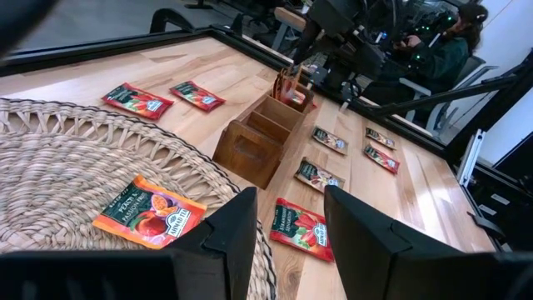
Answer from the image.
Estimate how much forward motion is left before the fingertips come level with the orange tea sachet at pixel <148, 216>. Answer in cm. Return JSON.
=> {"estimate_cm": 10.3}
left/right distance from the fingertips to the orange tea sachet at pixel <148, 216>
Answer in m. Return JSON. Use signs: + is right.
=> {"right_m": -0.114}
